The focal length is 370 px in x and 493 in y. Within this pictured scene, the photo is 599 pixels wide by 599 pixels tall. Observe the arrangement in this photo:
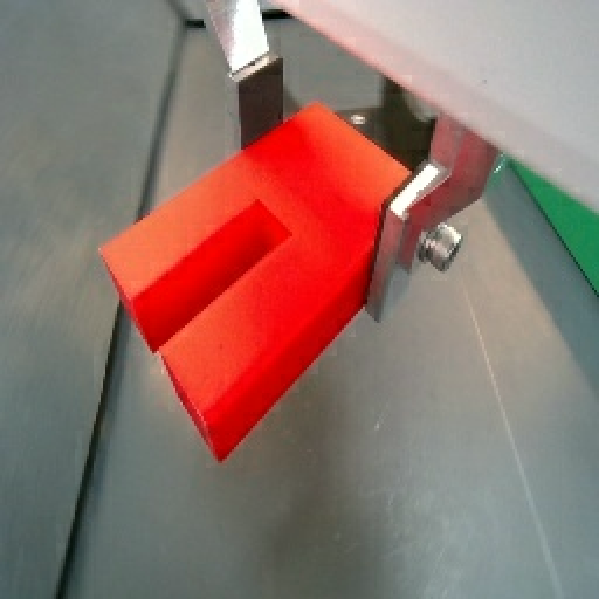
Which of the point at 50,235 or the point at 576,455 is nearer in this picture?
the point at 576,455

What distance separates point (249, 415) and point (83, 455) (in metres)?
0.15

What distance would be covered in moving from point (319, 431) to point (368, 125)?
0.731 feet

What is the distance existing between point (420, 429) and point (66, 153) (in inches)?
11.49

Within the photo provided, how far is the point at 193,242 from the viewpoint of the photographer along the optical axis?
130 mm

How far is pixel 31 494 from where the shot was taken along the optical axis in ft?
0.62

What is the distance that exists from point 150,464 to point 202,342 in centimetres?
13.8

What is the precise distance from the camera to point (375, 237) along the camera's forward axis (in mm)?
130

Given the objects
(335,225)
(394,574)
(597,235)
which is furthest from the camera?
(597,235)

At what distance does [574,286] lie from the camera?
255 mm

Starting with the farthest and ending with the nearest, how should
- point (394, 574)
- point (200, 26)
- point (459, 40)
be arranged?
point (200, 26), point (394, 574), point (459, 40)

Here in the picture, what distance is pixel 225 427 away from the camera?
108 mm

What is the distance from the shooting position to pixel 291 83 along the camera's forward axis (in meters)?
0.39

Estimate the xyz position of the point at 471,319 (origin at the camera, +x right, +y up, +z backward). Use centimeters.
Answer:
(12.2, -0.9, -24.9)

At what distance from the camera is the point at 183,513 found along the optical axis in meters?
0.20

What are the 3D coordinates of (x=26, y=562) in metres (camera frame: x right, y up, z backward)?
(-0.130, -0.096, -0.179)

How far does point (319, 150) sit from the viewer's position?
156 mm

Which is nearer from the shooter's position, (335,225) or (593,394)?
(335,225)

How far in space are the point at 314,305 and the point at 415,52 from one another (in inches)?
2.53

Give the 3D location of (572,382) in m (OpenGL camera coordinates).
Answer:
(0.173, -0.037, -0.224)

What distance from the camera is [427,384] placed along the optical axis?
0.754 ft

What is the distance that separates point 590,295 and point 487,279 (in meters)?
0.07

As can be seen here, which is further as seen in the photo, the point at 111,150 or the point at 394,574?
the point at 111,150
